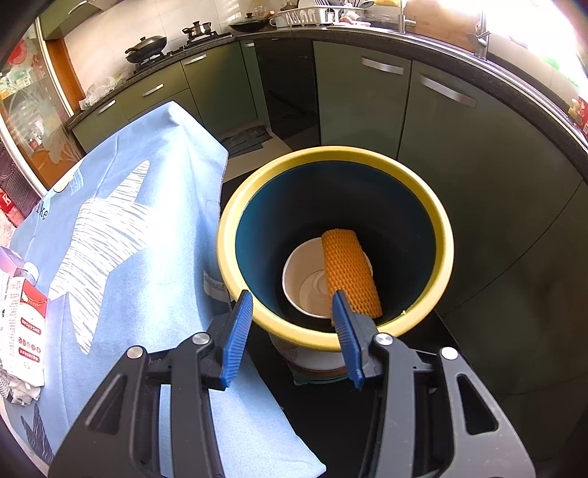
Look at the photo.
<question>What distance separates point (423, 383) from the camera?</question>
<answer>6.0 cm</answer>
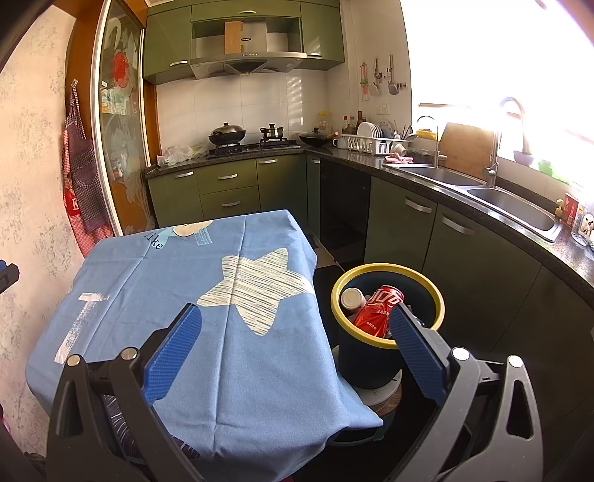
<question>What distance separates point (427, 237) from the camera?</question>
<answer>70.5 cm</answer>
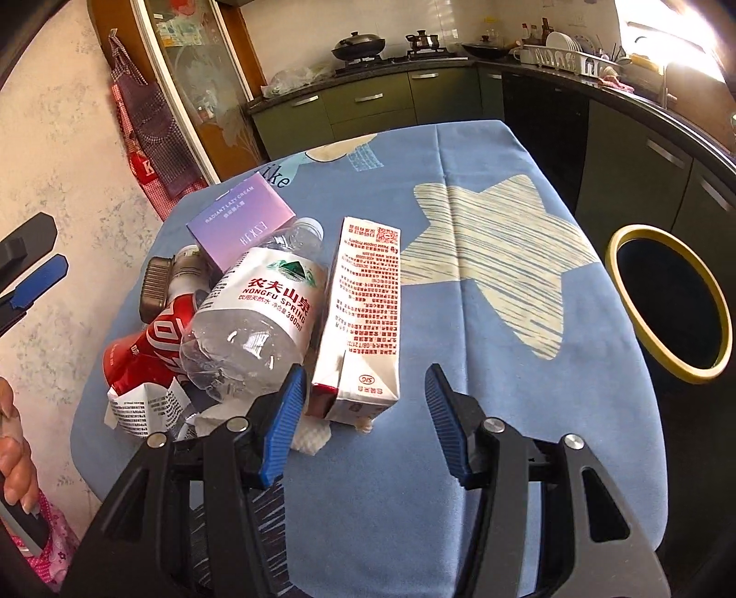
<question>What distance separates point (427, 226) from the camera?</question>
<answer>24.7 cm</answer>
